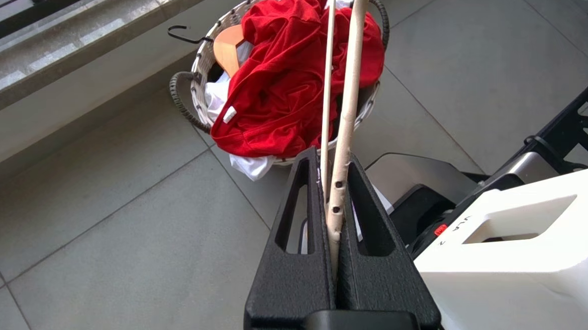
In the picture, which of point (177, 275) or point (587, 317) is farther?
point (177, 275)

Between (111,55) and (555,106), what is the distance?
130.3 cm

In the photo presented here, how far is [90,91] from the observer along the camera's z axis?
82.7cm

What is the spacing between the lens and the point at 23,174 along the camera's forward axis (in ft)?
2.941

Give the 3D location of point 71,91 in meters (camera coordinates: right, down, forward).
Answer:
(-0.531, -0.176, 0.787)

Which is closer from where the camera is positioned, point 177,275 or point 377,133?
point 177,275

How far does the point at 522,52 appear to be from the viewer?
1.093 m

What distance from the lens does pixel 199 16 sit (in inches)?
33.47

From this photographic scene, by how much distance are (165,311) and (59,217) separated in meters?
0.380

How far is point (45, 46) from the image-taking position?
2.320 feet

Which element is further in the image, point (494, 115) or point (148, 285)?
point (494, 115)

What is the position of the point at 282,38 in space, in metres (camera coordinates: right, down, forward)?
(-0.019, -0.218, 0.570)

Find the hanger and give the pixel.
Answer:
[228,50]

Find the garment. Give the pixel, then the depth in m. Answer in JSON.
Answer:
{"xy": [285, 76], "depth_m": 0.590}

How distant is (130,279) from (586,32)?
64.75 inches

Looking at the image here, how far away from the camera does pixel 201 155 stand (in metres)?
0.944

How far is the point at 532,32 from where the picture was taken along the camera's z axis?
1.117 m

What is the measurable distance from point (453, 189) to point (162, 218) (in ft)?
2.394

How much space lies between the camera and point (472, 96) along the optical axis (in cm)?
103.6
